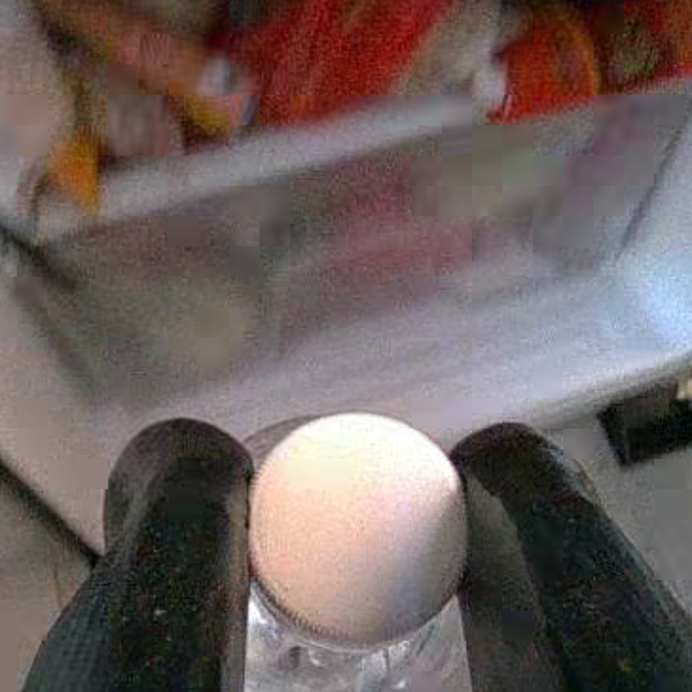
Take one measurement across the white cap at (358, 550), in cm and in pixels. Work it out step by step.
Actual span ≈ 2.7 cm
Edges: (358, 414), (358, 645)
Span in the image = 645 - 414 = 231 px
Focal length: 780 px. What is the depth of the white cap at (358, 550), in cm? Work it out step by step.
Depth = focal length · actual span / span in the image = 780 · 2.7 / 231 = 9.1 cm
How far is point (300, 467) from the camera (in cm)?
9.1
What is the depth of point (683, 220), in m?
0.687
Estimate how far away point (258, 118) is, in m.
0.528
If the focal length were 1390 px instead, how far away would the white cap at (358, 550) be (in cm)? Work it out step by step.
Depth = focal length · actual span / span in the image = 1390 · 2.7 / 231 = 16.2 cm
